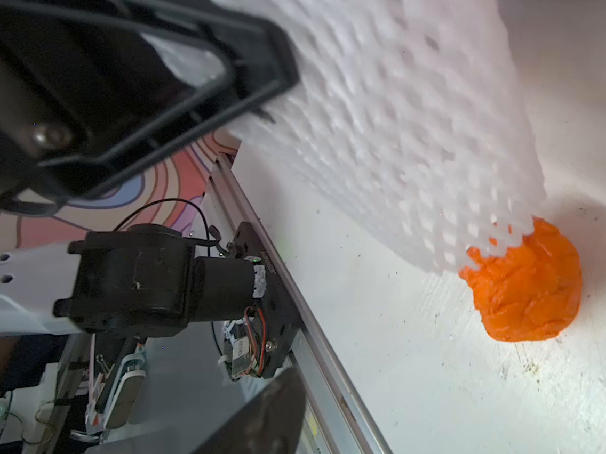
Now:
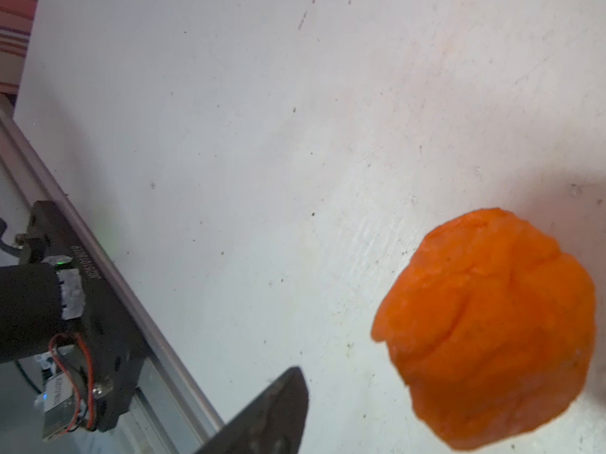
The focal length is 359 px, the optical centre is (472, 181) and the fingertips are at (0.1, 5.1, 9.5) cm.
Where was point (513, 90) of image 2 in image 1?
[549, 151]
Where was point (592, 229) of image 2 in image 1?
[592, 236]
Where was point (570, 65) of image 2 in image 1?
[581, 137]
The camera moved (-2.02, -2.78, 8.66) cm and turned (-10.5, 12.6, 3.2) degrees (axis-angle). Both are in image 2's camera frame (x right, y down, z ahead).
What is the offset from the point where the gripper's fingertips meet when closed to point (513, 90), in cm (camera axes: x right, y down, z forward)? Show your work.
In image 1: (549, 151)
Lens distortion: small
With the camera's turn undone = (549, 151) rotated by (10.5, -12.6, -3.2) degrees = (466, 82)
Disparity in x = 466 − 513 = -47 px
Pixels from centre = 466 − 472 = -6 px
Depth = (focal length × move right − pixels from centre × move ahead) ÷ disparity = (359 × (-2.02) − (-6) × 8.66) ÷ (-47) = (-725.18 − (-51.96)) ÷ (-47) = -673.22 ÷ (-47) = 14.3 cm
Right of the camera ≈ 1.6 cm
Down from the camera ≈ -3.4 cm
From the fingertips = (right, down, depth) − fingertips = (1.6, -3.4, 14.3) − (0.1, 5.1, 9.5) = (1.5, -8.5, 4.8) cm
Between the fingers? no
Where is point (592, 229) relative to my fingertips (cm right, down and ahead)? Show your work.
In image 1: (592, 236)
Lens distortion: small
With the camera's turn undone = (592, 236) rotated by (10.5, -12.6, -3.2) degrees = (509, 164)
Disparity in x = 509 − 592 = -83 px
Pixels from centre = 509 − 472 = 37 px
Depth = (focal length × move right − pixels from centre × move ahead) ÷ disparity = (359 × (-2.02) − 37 × 8.66) ÷ (-83) = (-725.18 − 320.42) ÷ (-83) = -1045.6 ÷ (-83) = 12.6 cm
Right of the camera = (x − centre x) × depth ÷ focal length = (592 − 472) × 12.6 ÷ 359 = 4.2 cm
Down from the camera = (y − centre y) × depth ÷ focal length = (229 − 181) × 12.6 ÷ 359 = 1.7 cm
From the fingertips = (right, down, depth) − fingertips = (4.2, 1.7, 12.6) − (0.1, 5.1, 9.5) = (4.1, -3.4, 3.1) cm
Between the fingers? no
